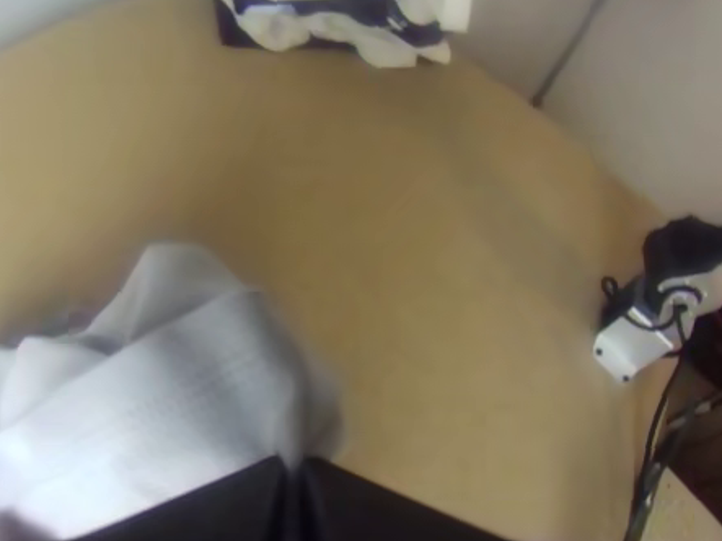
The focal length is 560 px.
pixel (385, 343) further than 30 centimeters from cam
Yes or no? Yes.
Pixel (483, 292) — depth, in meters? Approx. 0.49 meters.
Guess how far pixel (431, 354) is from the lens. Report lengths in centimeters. Approx. 43 centimeters.
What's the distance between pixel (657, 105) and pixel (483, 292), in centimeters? Approx. 88 centimeters.
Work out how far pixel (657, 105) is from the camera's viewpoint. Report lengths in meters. Approx. 1.07 meters.
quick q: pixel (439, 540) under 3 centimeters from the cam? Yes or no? No.
